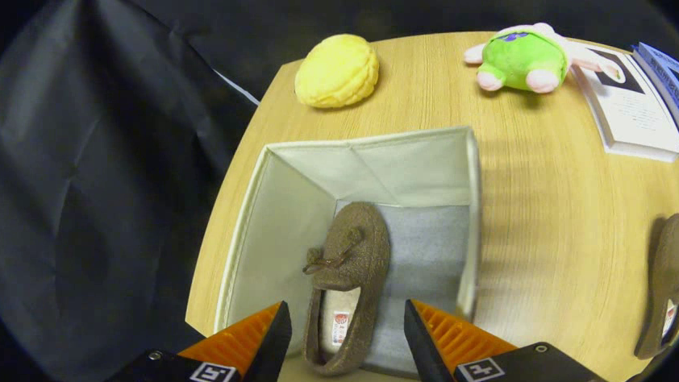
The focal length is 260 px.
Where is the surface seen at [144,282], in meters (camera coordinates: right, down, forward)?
(-0.629, 0.330, 0.630)

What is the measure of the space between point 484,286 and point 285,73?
72.8 cm

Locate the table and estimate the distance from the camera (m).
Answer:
(549, 235), 0.235 m

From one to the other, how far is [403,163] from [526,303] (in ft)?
0.766

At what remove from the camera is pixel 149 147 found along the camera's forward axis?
67.7 cm

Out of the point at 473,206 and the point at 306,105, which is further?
the point at 306,105

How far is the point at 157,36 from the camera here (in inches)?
22.22

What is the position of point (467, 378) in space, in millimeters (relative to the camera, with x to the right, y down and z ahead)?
(39, 67, 54)

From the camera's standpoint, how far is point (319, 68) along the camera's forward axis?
15.43 inches

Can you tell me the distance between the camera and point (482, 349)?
7.6 centimetres

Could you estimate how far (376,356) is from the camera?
26.9cm

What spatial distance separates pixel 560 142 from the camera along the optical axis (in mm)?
263

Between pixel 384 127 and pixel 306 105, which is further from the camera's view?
pixel 306 105

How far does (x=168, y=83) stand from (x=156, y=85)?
4.8 centimetres

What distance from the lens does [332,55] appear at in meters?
0.385

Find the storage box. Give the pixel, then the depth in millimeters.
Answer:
(275, 219), 258 millimeters

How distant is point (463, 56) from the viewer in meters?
0.398

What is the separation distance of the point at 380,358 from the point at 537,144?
0.384m
